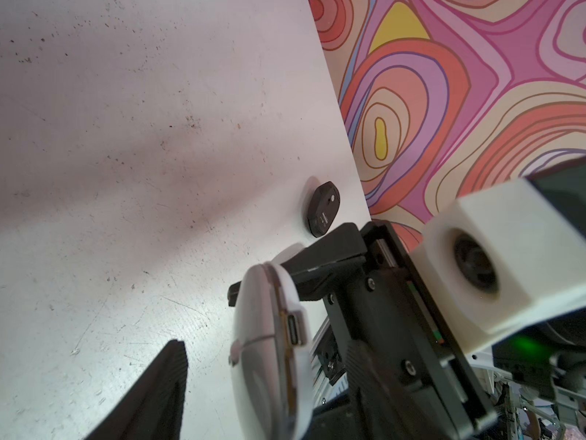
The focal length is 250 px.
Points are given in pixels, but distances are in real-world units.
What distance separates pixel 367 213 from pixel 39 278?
578 millimetres

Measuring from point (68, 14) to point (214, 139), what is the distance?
0.153 meters

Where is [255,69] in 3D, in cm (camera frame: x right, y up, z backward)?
(-5.7, 20.9, -35.7)

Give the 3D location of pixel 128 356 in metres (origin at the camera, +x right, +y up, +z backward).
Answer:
(-0.141, -0.109, -0.201)

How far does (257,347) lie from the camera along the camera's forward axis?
0.263 ft

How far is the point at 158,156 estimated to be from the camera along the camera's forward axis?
23.6cm

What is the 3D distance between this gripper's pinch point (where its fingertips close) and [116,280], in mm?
177

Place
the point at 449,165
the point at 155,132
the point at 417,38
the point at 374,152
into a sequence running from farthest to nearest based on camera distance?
the point at 374,152 > the point at 449,165 > the point at 417,38 > the point at 155,132

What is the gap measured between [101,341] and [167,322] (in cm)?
5.3

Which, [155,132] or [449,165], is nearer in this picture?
[155,132]

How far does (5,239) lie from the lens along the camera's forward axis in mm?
152

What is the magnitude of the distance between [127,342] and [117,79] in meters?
0.221

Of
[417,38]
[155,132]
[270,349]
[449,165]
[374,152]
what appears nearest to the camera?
[270,349]

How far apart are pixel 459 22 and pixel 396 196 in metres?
0.335

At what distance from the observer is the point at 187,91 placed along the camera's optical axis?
10.56 inches

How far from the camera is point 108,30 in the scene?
211mm

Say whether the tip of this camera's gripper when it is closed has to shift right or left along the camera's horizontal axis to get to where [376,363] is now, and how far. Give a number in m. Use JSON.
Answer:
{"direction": "right", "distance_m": 0.034}

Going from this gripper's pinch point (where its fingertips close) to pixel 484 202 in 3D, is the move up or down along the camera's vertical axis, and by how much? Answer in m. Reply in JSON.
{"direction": "up", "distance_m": 0.055}

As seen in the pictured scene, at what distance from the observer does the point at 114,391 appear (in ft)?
0.628

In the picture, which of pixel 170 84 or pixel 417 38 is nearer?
pixel 170 84

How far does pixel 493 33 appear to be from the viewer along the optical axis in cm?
44.2

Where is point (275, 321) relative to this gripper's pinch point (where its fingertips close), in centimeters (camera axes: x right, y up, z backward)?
(0.1, 1.8, 1.4)

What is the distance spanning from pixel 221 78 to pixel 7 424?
347 mm

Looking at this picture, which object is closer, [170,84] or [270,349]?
[270,349]

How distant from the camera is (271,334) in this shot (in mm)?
80

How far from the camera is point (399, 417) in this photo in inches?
2.64

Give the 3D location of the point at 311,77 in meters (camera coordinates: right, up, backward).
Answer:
(0.033, 0.259, -0.477)
